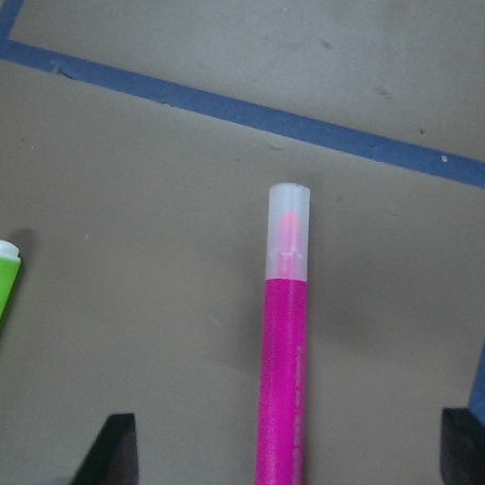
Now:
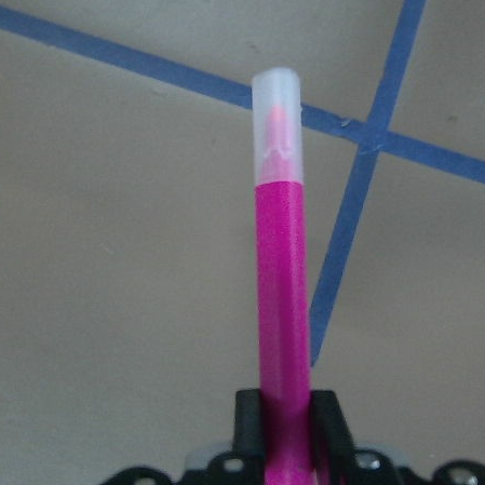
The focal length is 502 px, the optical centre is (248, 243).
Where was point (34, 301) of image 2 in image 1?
[132, 381]
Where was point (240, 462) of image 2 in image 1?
on the gripper
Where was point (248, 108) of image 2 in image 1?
[378, 161]
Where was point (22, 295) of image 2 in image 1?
[120, 372]
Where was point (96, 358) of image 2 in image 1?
[199, 453]
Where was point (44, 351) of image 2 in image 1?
[141, 441]
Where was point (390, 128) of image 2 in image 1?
out of view
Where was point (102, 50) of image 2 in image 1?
[217, 105]
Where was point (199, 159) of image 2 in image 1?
[322, 219]
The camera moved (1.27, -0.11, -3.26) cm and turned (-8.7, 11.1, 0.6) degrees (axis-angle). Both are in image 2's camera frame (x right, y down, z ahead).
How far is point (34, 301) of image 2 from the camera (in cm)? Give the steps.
Same point in image 1: (132, 381)
Lens distortion: small
Without the rotation = (132, 381) rotated by (8.7, -11.1, -0.6) degrees = (30, 310)
Disparity in y = 310 - 301 = 9 px, too small to triangulate
Depth ≈ 21.8 cm
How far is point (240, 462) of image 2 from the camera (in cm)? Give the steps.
Same point in image 1: it moves with the camera, so can't triangulate
Depth ≈ 11.4 cm
